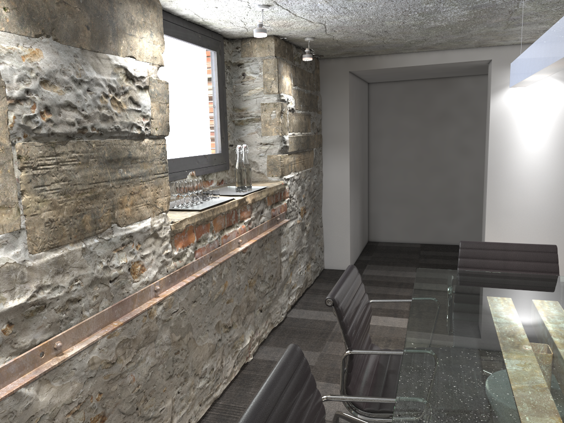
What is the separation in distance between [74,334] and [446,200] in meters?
5.21

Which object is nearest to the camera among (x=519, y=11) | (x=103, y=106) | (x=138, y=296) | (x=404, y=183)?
(x=103, y=106)

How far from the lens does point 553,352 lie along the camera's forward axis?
1607mm

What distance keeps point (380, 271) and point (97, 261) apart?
3739mm

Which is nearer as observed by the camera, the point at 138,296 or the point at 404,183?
the point at 138,296

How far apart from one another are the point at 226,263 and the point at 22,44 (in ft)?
5.30

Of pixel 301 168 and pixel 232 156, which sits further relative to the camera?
pixel 301 168

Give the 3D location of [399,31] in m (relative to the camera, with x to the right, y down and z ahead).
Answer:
(0.85, -1.32, 3.56)

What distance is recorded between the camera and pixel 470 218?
595cm

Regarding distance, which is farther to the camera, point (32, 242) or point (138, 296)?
point (138, 296)

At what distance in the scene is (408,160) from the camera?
19.9 ft

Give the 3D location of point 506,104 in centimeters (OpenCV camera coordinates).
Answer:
(202, -97, 441)

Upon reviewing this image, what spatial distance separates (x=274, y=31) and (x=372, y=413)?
2618mm

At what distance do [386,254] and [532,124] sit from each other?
2.11 meters

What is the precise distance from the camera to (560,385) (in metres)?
1.40

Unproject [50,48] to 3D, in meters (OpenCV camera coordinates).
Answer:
(-0.71, -0.50, 1.50)

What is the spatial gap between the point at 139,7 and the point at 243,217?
4.54 ft

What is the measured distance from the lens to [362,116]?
5.65m

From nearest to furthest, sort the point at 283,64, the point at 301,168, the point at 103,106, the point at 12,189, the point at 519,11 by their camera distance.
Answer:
the point at 12,189, the point at 103,106, the point at 519,11, the point at 283,64, the point at 301,168

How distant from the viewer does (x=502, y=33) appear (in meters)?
3.80

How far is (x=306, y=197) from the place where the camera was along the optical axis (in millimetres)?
4403

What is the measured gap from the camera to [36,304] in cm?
146

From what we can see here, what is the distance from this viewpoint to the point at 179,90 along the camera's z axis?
3007 mm
